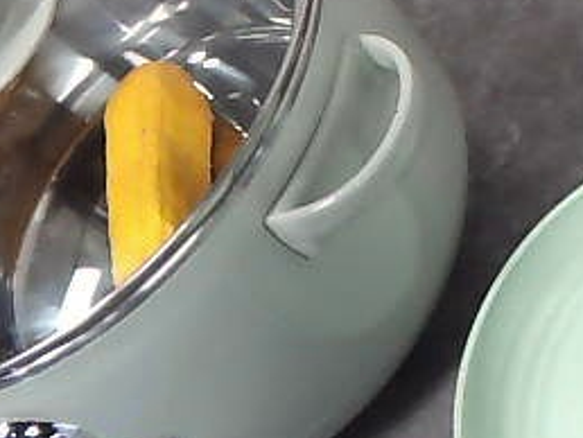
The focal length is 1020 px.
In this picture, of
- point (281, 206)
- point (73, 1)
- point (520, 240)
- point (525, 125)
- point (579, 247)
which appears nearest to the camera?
point (281, 206)

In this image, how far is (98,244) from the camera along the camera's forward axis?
0.495 metres

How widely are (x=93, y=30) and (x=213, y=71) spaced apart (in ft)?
0.179

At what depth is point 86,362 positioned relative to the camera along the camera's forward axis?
1.060 ft

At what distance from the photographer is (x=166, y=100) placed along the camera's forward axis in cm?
45.0

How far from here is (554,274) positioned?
0.375 meters

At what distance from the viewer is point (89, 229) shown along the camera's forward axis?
0.498m

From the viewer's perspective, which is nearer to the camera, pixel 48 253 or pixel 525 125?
pixel 525 125

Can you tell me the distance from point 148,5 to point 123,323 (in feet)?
0.663

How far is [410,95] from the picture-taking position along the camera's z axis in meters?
0.316

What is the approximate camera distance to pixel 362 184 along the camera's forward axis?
306 millimetres

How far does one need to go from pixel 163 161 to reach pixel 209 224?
0.399 ft

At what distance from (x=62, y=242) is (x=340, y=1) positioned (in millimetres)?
206

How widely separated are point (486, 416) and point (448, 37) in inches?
8.17

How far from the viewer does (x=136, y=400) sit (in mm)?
338

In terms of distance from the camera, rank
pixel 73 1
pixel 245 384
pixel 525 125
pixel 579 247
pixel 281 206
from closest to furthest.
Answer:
pixel 281 206, pixel 245 384, pixel 579 247, pixel 525 125, pixel 73 1

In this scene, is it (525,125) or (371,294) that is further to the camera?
(525,125)

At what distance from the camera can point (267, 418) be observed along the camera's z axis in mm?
360

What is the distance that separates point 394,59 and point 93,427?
15.5 cm

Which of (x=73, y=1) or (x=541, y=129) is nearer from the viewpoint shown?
(x=541, y=129)

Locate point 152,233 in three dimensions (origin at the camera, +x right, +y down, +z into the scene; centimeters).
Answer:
(-5.3, 0.6, 40.8)

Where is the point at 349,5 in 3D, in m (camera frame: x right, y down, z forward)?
(0.020, -0.073, 0.355)

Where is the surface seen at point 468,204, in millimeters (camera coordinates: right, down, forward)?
(76, -7, 434)
